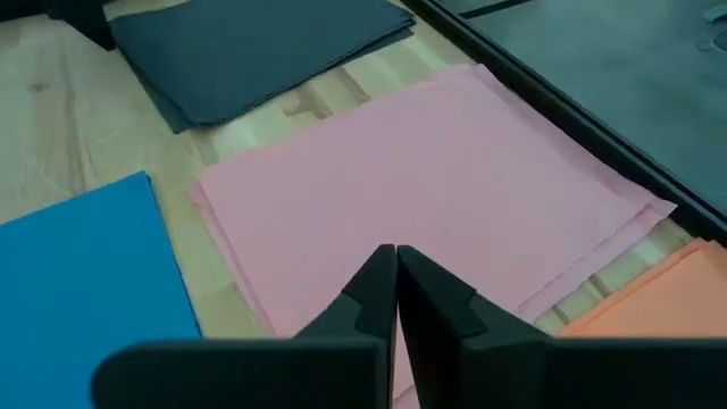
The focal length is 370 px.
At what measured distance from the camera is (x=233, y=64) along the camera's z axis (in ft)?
1.34

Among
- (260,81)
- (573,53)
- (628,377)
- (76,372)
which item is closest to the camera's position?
(628,377)

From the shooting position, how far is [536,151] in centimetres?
34.1

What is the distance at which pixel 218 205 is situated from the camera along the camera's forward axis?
0.990 ft

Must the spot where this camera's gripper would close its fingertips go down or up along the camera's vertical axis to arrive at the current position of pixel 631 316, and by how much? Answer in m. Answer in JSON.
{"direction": "down", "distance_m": 0.058}

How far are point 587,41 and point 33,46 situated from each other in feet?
7.23

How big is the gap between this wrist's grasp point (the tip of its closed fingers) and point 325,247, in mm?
178

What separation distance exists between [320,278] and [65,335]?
0.17 metres

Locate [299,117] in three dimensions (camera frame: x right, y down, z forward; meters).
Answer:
(-0.062, -0.087, 0.365)

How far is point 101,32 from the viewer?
14.86 inches

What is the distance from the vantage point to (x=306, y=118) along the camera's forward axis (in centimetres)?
36.4

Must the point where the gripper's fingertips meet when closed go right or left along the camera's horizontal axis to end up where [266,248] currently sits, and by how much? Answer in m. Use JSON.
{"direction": "left", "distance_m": 0.084}

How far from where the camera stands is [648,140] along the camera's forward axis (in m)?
1.47

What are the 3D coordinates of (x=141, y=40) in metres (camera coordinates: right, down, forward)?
(-0.260, -0.194, 0.430)

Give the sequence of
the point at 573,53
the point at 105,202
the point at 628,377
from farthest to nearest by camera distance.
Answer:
the point at 573,53 > the point at 105,202 > the point at 628,377

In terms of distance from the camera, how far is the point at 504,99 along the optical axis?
381 millimetres

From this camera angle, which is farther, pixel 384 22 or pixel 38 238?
pixel 384 22

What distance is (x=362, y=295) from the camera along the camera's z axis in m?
0.07

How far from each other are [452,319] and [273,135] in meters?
0.31

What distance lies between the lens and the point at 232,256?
0.28 m

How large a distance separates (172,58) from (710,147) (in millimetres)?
1885

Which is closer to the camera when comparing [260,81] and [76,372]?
[76,372]

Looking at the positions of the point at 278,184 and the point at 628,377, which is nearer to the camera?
the point at 628,377

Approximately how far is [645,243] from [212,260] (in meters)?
0.33

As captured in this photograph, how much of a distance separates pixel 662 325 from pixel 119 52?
569mm

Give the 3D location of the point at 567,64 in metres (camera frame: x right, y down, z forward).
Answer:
(0.978, -0.675, 1.753)

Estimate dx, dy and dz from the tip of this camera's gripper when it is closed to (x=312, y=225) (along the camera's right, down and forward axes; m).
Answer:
(-0.050, -0.003, 0.183)
